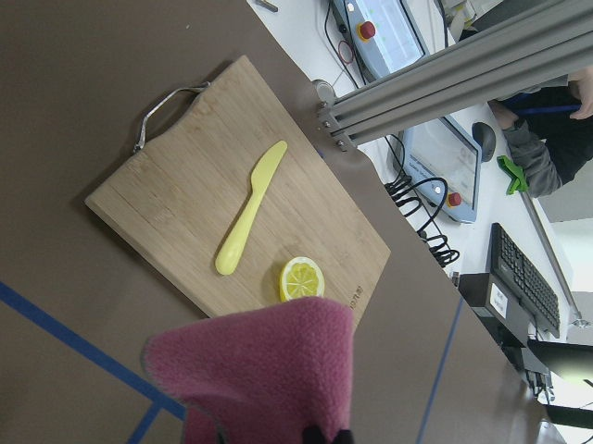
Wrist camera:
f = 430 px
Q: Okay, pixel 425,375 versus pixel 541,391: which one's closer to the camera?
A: Pixel 425,375
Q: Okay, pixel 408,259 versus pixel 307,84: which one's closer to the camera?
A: Pixel 307,84
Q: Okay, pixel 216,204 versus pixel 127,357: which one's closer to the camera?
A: Pixel 127,357
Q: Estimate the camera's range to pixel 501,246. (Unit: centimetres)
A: 109.4 cm
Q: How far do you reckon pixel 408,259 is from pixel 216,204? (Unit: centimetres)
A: 35.2 cm
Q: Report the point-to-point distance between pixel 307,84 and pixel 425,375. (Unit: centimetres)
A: 45.9 cm
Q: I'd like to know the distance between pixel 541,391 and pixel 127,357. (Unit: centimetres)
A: 110.3 cm
